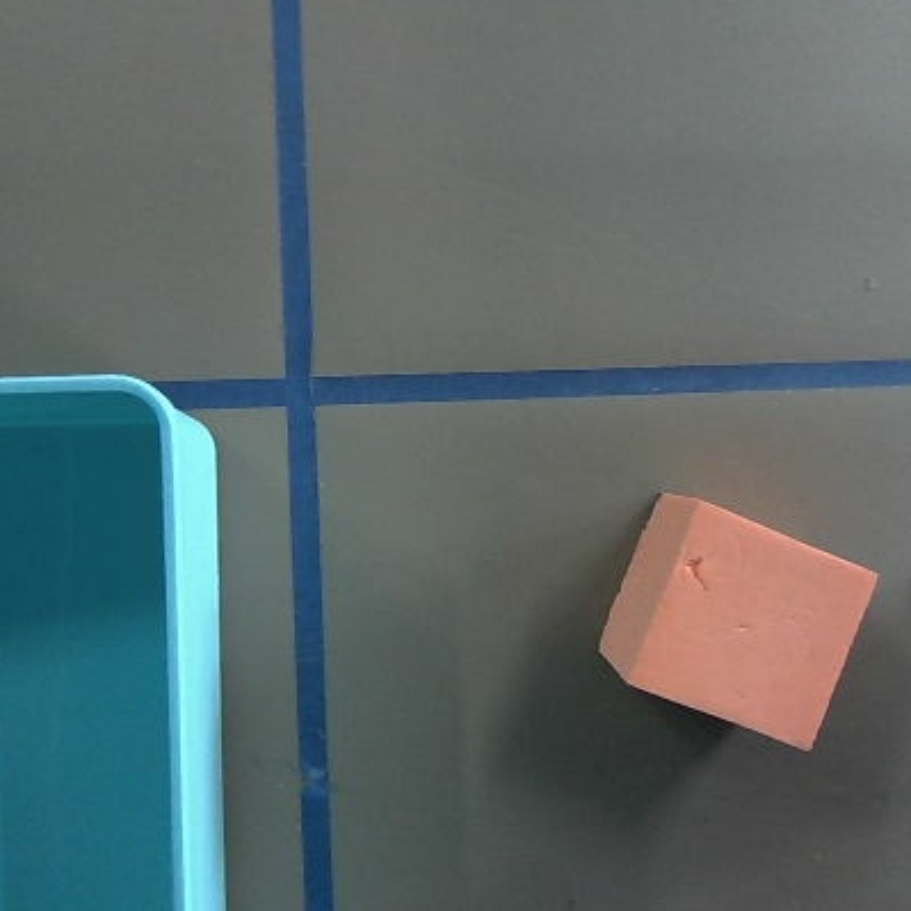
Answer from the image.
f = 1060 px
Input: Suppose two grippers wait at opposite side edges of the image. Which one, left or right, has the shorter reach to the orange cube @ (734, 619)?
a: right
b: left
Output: a: right
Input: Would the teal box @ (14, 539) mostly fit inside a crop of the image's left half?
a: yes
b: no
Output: a: yes
